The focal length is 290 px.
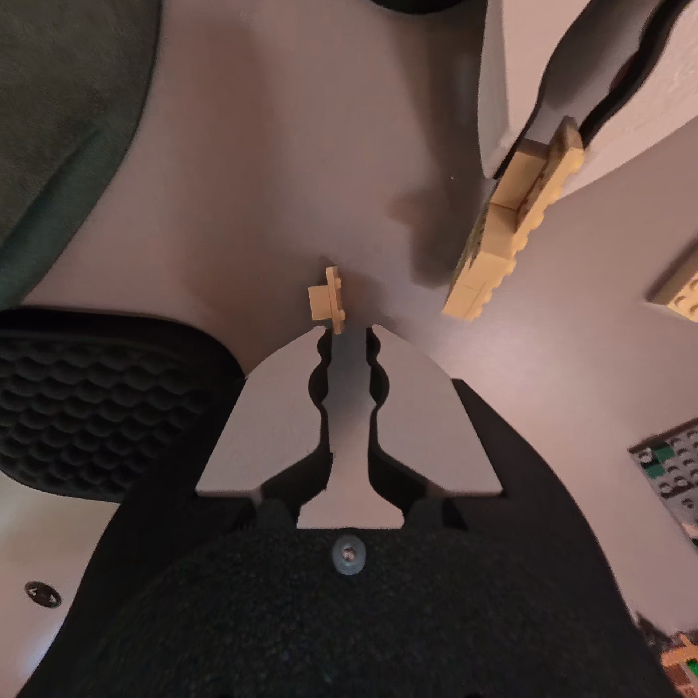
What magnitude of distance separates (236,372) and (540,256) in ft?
0.56

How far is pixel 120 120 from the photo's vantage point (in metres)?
0.13

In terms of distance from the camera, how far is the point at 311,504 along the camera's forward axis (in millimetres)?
201

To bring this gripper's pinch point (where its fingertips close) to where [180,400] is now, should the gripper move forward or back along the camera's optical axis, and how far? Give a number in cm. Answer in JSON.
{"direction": "forward", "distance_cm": 2.1}

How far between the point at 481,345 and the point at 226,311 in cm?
14.1

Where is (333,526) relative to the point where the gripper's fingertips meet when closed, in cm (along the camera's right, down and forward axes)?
(-1.1, 13.3, 6.1)

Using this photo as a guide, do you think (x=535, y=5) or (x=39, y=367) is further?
(x=39, y=367)

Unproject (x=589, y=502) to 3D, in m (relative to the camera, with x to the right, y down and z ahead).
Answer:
(0.145, 0.093, 0.176)

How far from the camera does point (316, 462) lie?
0.07 m

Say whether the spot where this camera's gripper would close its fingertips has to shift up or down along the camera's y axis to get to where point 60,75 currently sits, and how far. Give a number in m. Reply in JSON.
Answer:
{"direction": "up", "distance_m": 0.097}

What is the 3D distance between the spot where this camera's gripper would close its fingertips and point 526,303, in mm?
90

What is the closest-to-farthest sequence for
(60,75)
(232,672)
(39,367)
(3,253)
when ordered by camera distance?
(232,672) < (60,75) < (3,253) < (39,367)

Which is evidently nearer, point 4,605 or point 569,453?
point 569,453

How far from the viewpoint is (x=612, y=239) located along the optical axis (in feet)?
0.44

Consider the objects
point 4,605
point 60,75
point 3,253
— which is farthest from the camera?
point 4,605

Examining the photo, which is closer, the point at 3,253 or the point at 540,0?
the point at 540,0

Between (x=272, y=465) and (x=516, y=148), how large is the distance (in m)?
0.12

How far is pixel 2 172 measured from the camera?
0.11 m

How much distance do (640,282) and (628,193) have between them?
41mm

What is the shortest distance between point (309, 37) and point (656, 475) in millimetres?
273

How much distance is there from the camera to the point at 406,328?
15.7 cm

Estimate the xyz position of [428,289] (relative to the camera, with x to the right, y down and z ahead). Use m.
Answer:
(0.040, -0.030, 0.149)

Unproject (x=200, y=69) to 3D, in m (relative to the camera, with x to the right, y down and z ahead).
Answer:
(-0.066, -0.125, 0.131)

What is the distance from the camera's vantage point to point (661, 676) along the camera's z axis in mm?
41

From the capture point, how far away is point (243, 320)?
16.6 centimetres

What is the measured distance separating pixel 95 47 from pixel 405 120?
127mm

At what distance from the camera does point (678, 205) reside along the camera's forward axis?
126 millimetres
